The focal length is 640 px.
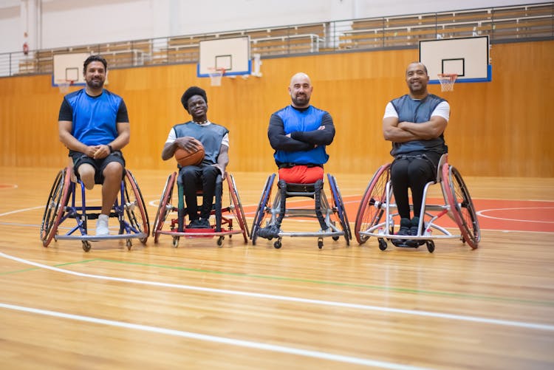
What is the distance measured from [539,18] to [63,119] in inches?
409

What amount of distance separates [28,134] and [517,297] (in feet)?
54.5

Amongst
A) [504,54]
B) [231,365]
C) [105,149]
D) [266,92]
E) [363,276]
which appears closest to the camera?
[231,365]

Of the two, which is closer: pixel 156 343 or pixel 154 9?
pixel 156 343

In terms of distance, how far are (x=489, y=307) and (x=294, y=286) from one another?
34.3 inches

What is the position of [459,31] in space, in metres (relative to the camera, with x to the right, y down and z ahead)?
(3.51, -2.96, 12.30)

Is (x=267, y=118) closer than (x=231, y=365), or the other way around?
(x=231, y=365)

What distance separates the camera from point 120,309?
251 cm

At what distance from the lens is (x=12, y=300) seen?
8.70ft

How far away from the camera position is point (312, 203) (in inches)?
295

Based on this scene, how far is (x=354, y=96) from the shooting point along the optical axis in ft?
43.5

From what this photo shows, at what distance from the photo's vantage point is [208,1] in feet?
51.1

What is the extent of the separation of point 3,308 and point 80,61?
45.2 ft

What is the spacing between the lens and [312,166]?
14.1ft

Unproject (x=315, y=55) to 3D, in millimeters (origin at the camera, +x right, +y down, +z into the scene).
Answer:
(813, -2779, 13633)

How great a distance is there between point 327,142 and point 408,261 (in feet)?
3.32

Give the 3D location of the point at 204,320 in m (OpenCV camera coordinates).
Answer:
(-0.26, 0.50, 2.34)

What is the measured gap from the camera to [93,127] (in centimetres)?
425

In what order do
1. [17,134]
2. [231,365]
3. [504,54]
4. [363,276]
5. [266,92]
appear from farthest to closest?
1. [17,134]
2. [266,92]
3. [504,54]
4. [363,276]
5. [231,365]

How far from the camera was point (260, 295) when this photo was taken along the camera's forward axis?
2777 mm

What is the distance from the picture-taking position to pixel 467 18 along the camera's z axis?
40.8 feet

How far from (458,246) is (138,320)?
8.39 feet
